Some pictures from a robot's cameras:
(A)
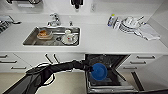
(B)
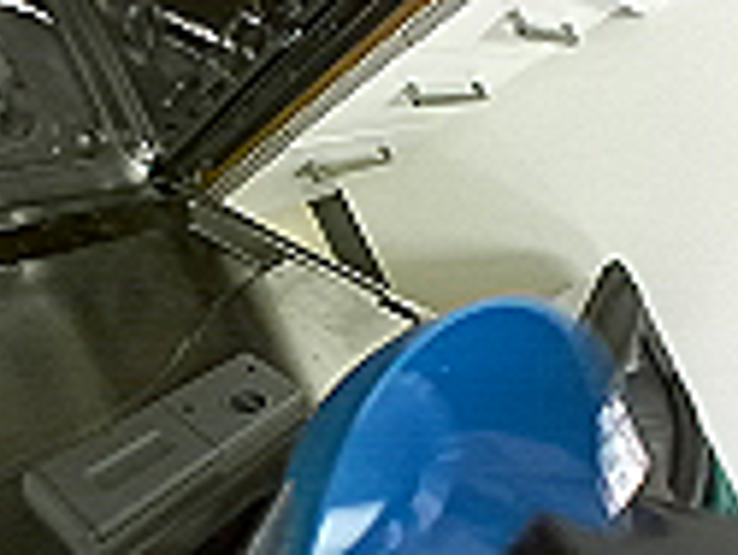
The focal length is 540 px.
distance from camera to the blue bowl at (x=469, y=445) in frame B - 21.5 cm
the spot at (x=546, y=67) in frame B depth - 102.8 cm
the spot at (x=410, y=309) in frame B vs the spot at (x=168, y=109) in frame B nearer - the spot at (x=410, y=309) in frame B
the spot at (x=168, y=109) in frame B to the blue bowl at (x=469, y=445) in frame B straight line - 77.2 cm
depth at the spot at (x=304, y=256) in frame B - 70.5 cm
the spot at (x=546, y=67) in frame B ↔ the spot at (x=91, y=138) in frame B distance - 81.0 cm
